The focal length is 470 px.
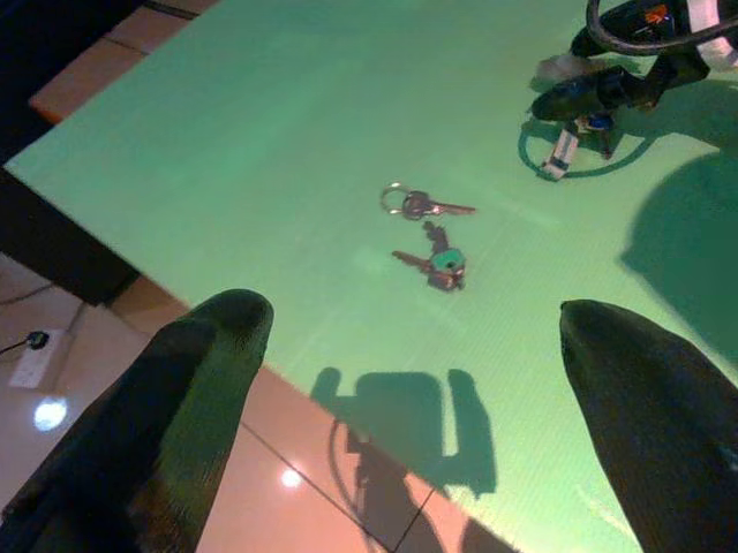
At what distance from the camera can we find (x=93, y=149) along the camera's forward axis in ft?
1.414

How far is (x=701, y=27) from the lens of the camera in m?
0.229

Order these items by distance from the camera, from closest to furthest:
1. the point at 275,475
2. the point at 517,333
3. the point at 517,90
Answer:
the point at 517,333 < the point at 517,90 < the point at 275,475

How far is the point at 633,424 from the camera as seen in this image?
0.238 feet

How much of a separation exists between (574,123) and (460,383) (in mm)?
205

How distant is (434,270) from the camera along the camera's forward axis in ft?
0.989

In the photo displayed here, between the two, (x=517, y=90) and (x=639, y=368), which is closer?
(x=639, y=368)

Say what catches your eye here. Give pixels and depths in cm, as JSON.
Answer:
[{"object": "small keys", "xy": [437, 241], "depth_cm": 31.2}]

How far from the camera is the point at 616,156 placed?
322 millimetres

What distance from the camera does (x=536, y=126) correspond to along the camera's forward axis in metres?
0.348

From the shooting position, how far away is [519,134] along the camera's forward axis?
0.347m

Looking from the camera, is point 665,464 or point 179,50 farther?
point 179,50

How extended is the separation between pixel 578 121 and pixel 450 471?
9.79 inches

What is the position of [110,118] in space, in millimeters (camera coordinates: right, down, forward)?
(-255, -159, 452)

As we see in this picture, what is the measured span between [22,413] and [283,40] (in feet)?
3.002

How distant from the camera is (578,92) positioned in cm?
29.6

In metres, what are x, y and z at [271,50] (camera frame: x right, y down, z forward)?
(-0.100, -0.230, 0.462)

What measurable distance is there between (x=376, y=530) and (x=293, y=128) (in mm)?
633
